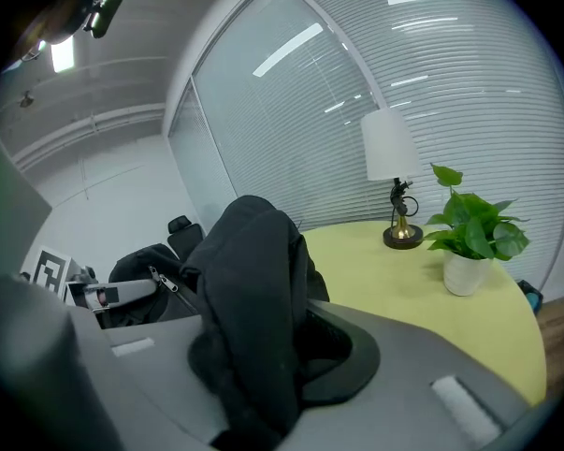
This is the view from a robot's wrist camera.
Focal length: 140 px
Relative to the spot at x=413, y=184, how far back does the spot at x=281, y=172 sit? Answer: 14.7 inches
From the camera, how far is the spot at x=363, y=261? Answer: 15.3 inches
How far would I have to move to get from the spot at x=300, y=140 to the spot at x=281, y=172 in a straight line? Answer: 8.7 inches
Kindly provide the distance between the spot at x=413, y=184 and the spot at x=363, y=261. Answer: 16.1 inches
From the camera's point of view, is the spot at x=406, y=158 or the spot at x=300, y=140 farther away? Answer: the spot at x=300, y=140
